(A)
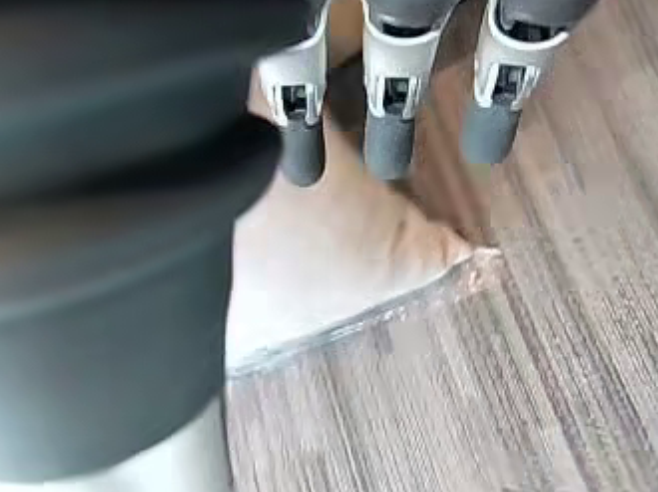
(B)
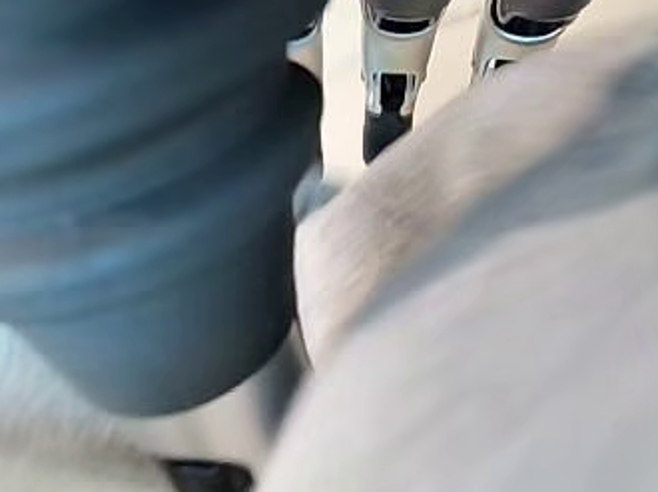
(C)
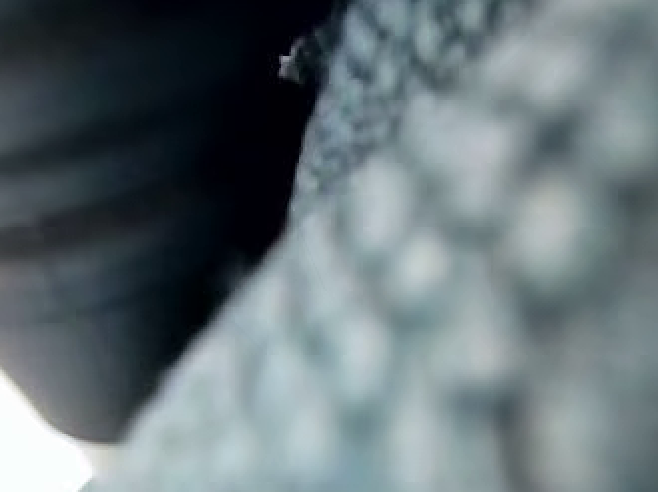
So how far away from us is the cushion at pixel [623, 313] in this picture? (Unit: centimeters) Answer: around 5.2 centimeters
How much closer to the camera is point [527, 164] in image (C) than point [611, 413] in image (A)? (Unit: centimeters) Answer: 48.2 centimeters
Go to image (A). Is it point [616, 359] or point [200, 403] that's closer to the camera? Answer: point [200, 403]
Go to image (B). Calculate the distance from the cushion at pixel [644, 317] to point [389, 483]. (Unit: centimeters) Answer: around 3.9 centimeters
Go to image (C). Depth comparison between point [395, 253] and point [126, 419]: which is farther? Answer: point [126, 419]
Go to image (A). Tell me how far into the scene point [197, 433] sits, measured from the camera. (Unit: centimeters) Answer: around 6.8 centimeters
